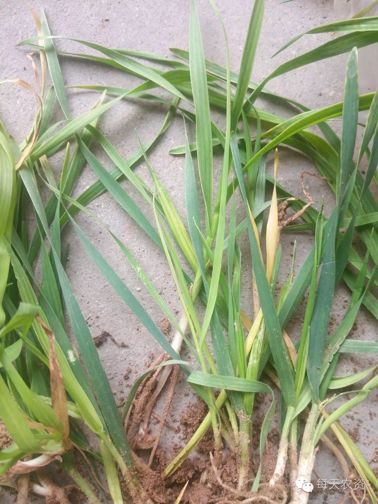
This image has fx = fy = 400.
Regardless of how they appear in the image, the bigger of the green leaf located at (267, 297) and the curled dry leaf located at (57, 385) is the green leaf.
